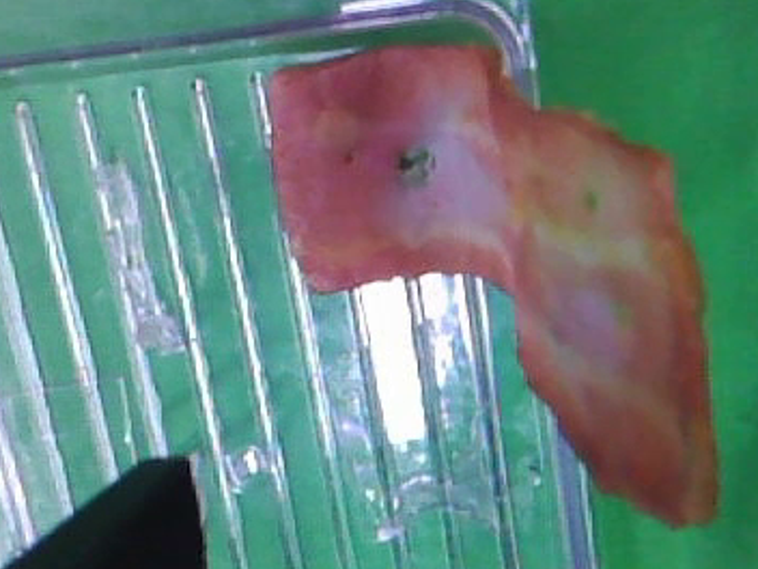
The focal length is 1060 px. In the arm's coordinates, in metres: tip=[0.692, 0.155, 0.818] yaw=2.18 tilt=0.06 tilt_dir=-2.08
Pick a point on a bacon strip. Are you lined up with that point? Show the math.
Bacon strip: at (416, 167)
Spot straight below the gripper: (506, 283)
Offset right in the picture ≈ -0.017 m
Offset up in the picture ≈ 0.021 m
Picture right, in the arm's axes = (cos(yaw), sin(yaw)) = (cos(2.18), sin(2.18)) = (-0.572, 0.820)
Picture up, in the arm's axes = (-sin(yaw), cos(yaw)) = (-0.820, -0.572)
Move = offset right * picture right + offset up * picture up = -0.017 * (-0.572, 0.820) + 0.021 * (-0.820, -0.572) = (-0.007, -0.026) m
Target = tip + move = (0.692, 0.155) + (-0.007, -0.026) = (0.685, 0.129) m
Distance to move = sqrt((-0.007)^2 + (-0.026)^2) = 0.027 m
Lined up (within 0.02 m)? 0.027 >= 0.02, so no
